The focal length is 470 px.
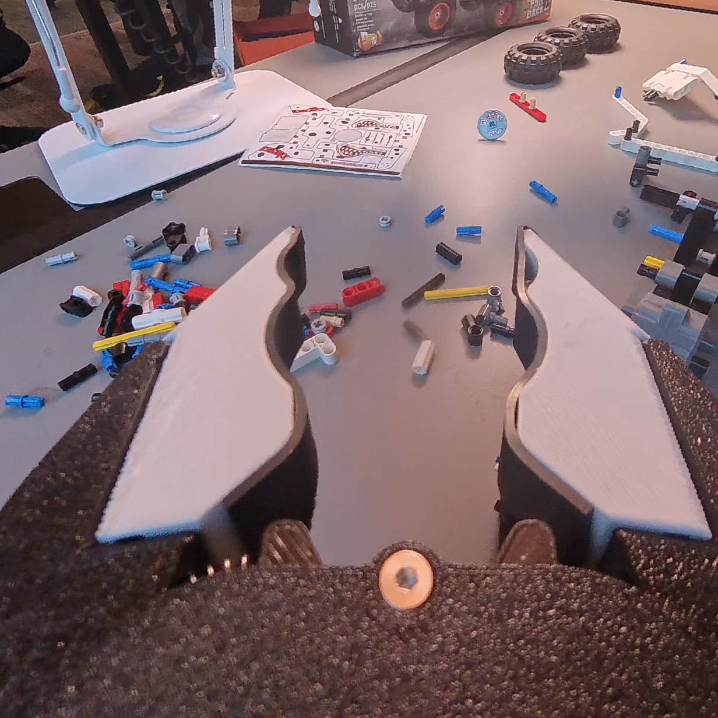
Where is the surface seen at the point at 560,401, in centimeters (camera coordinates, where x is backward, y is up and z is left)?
(-7.7, -0.7, -3.5)

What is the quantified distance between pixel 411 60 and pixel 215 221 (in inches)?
12.51

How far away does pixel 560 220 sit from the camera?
0.277m

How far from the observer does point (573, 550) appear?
2.76 inches

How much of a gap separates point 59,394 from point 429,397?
176 mm

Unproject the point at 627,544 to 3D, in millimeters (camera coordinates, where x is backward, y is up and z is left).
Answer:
(-61, -23, -36)

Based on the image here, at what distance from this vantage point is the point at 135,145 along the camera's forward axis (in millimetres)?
398

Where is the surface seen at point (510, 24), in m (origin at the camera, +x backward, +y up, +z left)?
(-0.496, 0.412, -0.188)

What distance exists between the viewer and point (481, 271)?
25.9 cm

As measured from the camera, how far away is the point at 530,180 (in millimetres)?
307

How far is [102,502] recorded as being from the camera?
7.3cm

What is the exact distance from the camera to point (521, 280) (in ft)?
0.402

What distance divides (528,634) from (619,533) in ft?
0.067

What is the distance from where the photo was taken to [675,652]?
0.048 meters

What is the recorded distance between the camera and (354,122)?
15.14 inches
